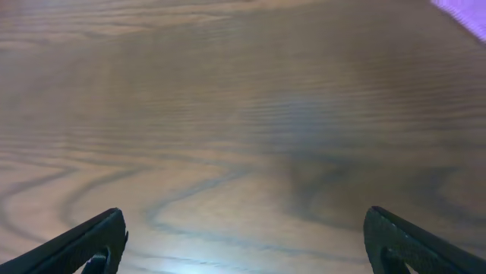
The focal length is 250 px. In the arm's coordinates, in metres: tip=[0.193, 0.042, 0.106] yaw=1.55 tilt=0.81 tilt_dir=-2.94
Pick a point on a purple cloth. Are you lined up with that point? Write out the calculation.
Purple cloth: at (464, 14)
Spot straight below the gripper: (273, 228)
Error right in the image ≈ 0.180 m
Error up in the image ≈ 0.185 m
Image right, in the arm's axes = (cos(yaw), sin(yaw)) = (cos(1.55), sin(1.55)) = (0.021, 1.000)
Image up, in the arm's axes = (-sin(yaw), cos(yaw)) = (-1.000, 0.021)
Move = error right × image right + error up × image up = 0.180 × (0.021, 1.000) + 0.185 × (-1.000, 0.021) = (-0.181, 0.184) m
New position = tip + move = (0.193, 0.042) + (-0.181, 0.184) = (0.012, 0.226) m
Distance to move = √((-0.181)² + 0.184²) = 0.258 m
Lined up (within 0.02 m)? 0.258 ≥ 0.02, so no
